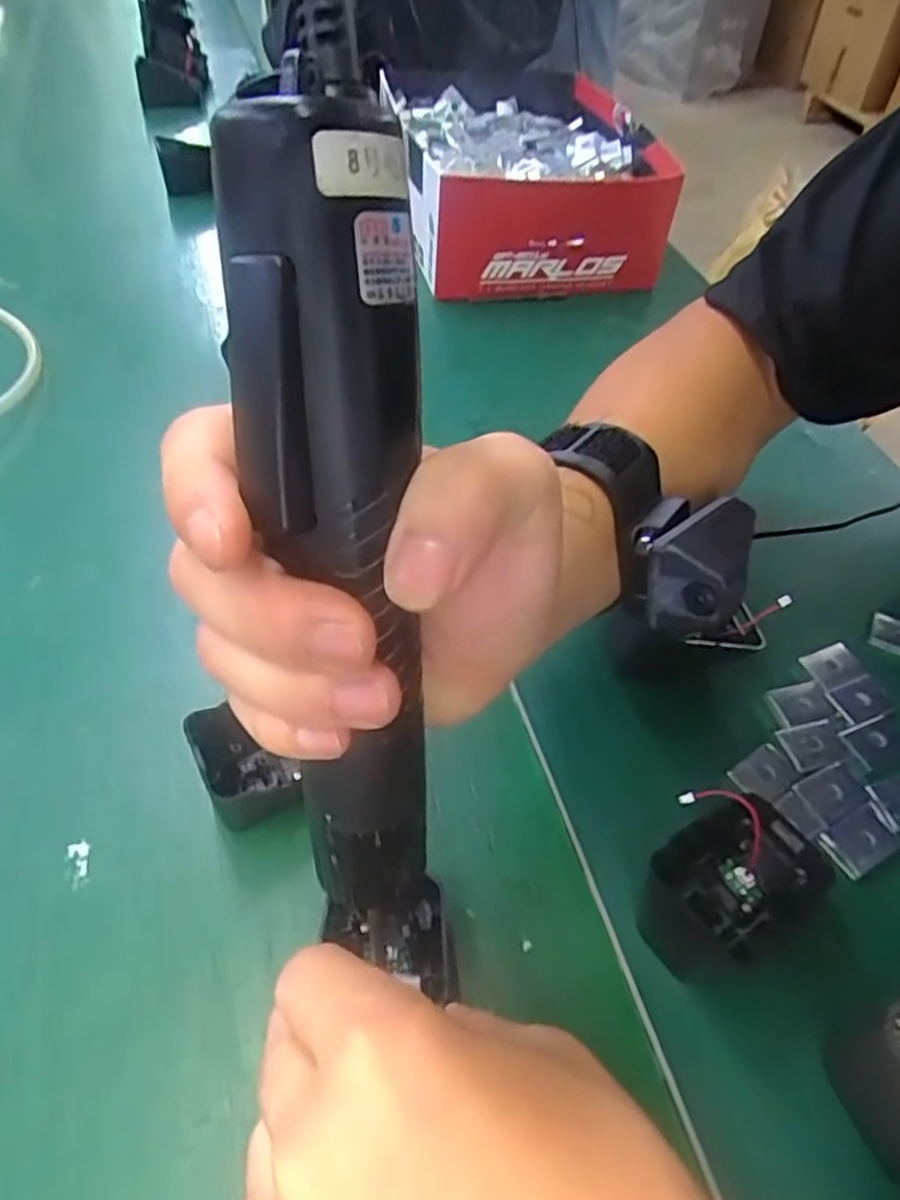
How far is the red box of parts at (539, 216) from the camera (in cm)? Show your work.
Endpoints: (408, 183), (683, 183)
Physical size ≈ 23.4 cm
Size in the image = 683 − 408 = 275 px
Focal length ≈ 750 px
Distance = focal length × physical size ÷ size in the image = 750 × 23.4 ÷ 275 = 63.8 cm
